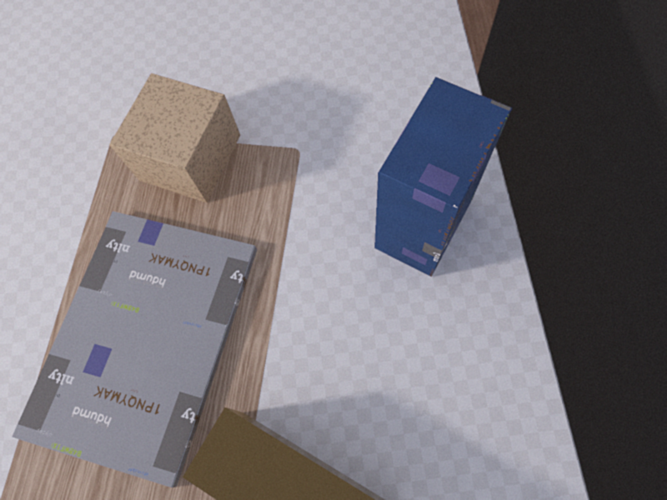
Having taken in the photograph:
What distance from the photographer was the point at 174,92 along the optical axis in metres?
0.530

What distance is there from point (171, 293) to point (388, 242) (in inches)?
8.54

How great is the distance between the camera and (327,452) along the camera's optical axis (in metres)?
0.476

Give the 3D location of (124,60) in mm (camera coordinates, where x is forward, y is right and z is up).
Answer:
(642, -251, 228)

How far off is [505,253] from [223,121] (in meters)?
0.313

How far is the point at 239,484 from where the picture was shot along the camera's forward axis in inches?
16.05

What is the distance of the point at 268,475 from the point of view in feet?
1.341

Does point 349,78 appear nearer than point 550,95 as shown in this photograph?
Yes

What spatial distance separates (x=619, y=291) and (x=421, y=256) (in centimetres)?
58.3

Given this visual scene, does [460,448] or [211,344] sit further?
[211,344]

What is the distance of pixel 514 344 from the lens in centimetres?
50.0

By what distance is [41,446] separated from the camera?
48.0cm

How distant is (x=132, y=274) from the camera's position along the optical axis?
0.532 meters

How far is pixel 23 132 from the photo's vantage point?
0.614 meters

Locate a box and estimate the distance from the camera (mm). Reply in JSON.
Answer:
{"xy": [434, 172], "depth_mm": 388}

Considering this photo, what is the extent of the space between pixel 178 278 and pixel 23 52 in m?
0.374

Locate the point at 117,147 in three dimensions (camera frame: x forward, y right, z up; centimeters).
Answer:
(51.2, -20.6, 9.9)

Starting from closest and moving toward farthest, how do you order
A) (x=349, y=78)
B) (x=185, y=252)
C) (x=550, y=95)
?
(x=185, y=252) < (x=349, y=78) < (x=550, y=95)
